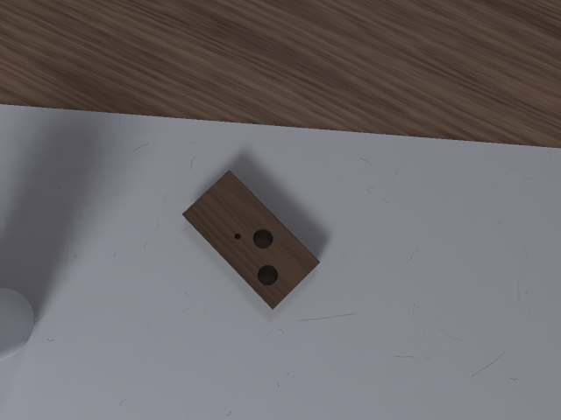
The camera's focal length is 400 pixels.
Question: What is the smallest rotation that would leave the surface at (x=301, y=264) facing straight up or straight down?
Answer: Approx. 0°.

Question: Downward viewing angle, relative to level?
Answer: Approx. 82°.

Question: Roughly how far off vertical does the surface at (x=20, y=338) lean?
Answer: Approx. 6°.

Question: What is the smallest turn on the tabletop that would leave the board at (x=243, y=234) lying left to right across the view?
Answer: Approx. 46°.

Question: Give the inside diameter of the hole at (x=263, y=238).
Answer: Approx. 1.4 centimeters.

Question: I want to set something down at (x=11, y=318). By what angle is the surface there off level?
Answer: Approx. 85°.

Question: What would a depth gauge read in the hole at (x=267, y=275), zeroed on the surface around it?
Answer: Approx. 1.1 centimeters.

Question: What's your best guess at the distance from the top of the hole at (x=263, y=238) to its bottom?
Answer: Approx. 1.0 centimeters.

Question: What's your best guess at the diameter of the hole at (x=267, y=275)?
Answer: Approx. 1.4 centimeters.

